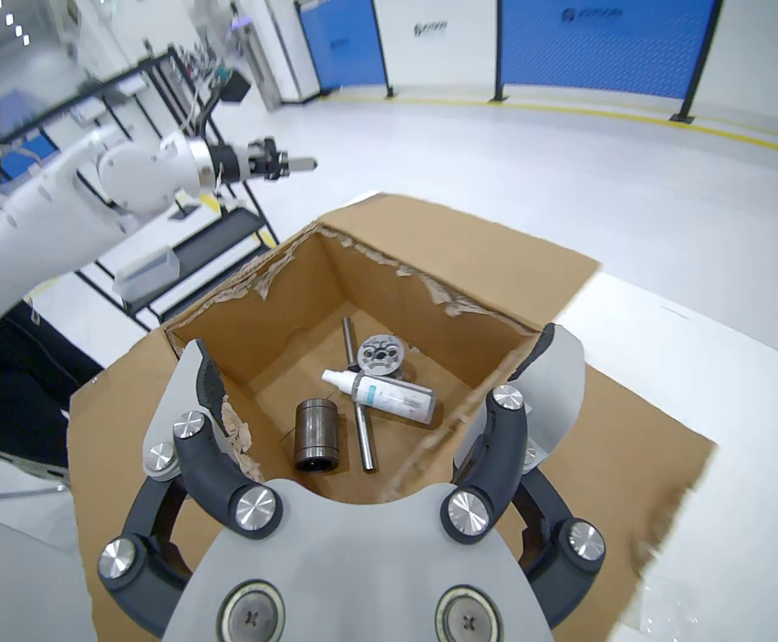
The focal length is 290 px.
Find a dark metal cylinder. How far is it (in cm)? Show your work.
Position in the image: (315, 436)
Opposite edges: (316, 399), (316, 472)
Size in pixels = 472 − 399 = 73 px
Physical size ≈ 8.3 cm
Depth = focal length × physical size ÷ size in pixels = 290 × 8.3 ÷ 73 = 33.0 cm
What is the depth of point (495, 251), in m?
0.277
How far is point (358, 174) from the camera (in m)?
2.315
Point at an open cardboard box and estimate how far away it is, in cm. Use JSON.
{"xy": [487, 261], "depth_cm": 27.1}
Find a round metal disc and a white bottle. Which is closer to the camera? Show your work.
Round metal disc: pixel (380, 354), depth ≈ 36.7 cm
White bottle: pixel (390, 396), depth ≈ 33.2 cm
Compare the depths: 33.2 < 36.7
Closer to the camera: white bottle
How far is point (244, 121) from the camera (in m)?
4.071
